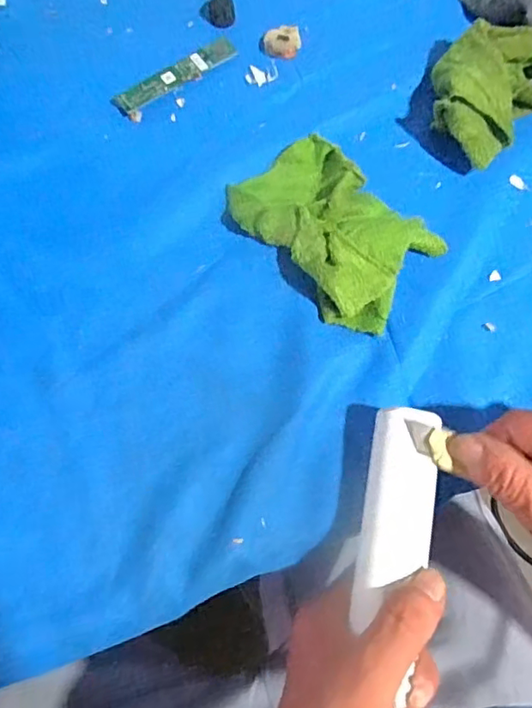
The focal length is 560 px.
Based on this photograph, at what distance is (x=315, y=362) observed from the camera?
33.5cm

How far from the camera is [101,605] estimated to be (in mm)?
295

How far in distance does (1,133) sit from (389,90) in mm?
271

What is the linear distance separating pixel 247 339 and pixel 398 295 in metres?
0.098

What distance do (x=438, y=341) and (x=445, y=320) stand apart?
0.051 ft

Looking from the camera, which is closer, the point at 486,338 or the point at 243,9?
the point at 486,338

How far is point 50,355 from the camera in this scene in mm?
337

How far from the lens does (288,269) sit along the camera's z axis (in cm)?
35.8

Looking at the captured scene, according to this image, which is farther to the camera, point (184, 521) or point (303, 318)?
point (303, 318)

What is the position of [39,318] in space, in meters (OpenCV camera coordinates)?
(-0.138, -0.022, 0.343)

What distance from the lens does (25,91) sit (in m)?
0.395

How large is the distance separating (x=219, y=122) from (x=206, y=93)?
0.026 metres

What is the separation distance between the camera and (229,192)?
14.52 inches

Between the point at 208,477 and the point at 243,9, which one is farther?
the point at 243,9

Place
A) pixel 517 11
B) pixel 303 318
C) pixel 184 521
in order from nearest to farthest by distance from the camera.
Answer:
pixel 184 521 → pixel 303 318 → pixel 517 11

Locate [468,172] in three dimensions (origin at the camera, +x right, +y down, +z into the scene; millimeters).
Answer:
(137, -123, 382)

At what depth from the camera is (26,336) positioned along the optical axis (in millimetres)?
339

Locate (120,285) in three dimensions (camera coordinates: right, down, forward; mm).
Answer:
(-92, -44, 355)

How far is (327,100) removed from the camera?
0.395 m

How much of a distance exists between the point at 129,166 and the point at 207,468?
210mm

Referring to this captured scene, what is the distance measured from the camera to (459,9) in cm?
42.3

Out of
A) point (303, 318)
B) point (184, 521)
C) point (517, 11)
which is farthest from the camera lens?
point (517, 11)

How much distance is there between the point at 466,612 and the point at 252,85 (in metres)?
0.393
